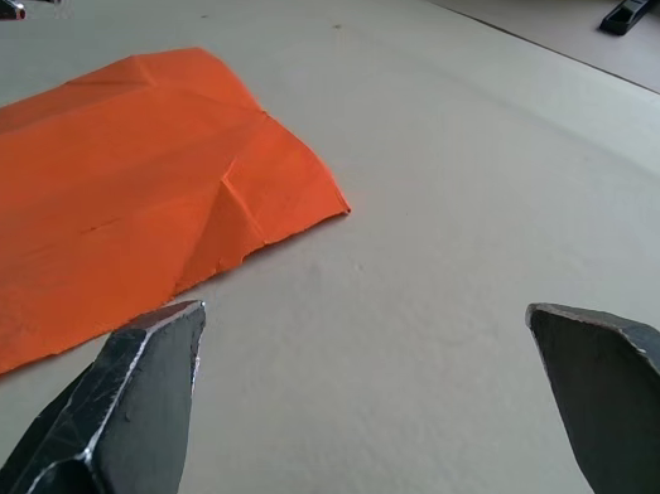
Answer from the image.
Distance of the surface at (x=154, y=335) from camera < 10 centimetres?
yes
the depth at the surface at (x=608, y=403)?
7.5 centimetres
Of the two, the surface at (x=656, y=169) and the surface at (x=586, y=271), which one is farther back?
the surface at (x=656, y=169)
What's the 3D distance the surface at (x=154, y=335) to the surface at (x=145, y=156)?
14.1 centimetres
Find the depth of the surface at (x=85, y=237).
17.5 centimetres
